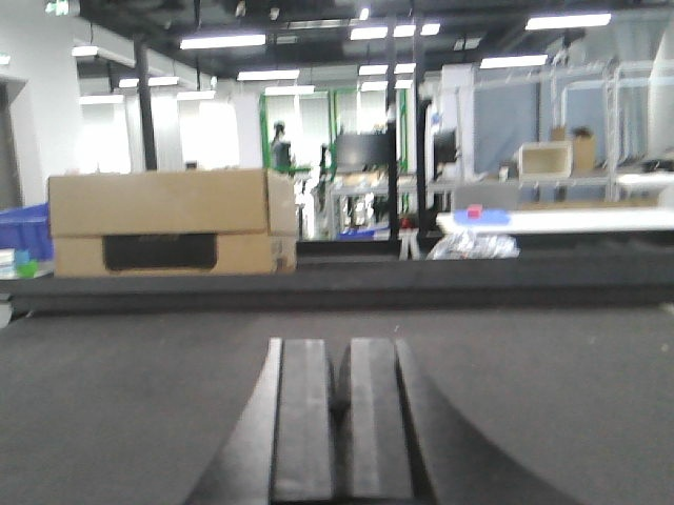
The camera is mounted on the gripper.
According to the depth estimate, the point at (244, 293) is one hundred six centimetres from the camera.
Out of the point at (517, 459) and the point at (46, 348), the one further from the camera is the point at (46, 348).
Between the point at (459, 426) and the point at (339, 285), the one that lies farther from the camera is the point at (339, 285).
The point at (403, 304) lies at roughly one hundred two centimetres from the camera.
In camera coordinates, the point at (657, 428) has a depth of fifty-six centimetres.
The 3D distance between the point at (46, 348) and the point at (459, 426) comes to ninety-nine centimetres.
